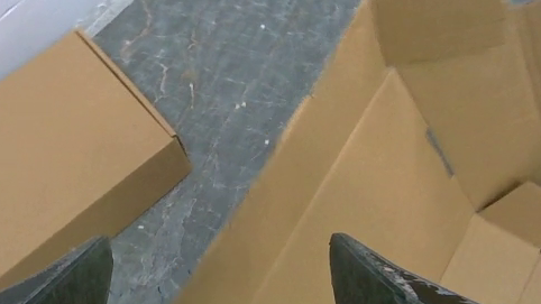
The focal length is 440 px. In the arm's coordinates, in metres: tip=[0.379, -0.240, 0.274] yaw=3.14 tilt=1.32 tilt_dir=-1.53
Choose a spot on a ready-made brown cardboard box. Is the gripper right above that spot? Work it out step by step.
Ready-made brown cardboard box: at (424, 146)
Spot straight below the gripper: (231, 274)
Offset right in the picture ≈ 0.117 m
Offset up in the picture ≈ 0.097 m
Picture right, in the arm's axes = (cos(yaw), sin(yaw)) = (cos(3.14), sin(3.14)) = (-1.000, 0.002)
Picture up, in the arm's axes = (-sin(yaw), cos(yaw)) = (-0.002, -1.000)
Move = offset right × picture right + offset up × picture up = 0.117 × (-1.000, 0.002) + 0.097 × (-0.002, -1.000) = (-0.117, -0.097) m
Goal = tip + move = (0.379, -0.240) + (-0.117, -0.097) = (0.262, -0.337) m
Length of the move = √((-0.117)² + (-0.097)²) = 0.152 m
Lined up (within 0.02 m)? 0.152 ≥ 0.02, so no
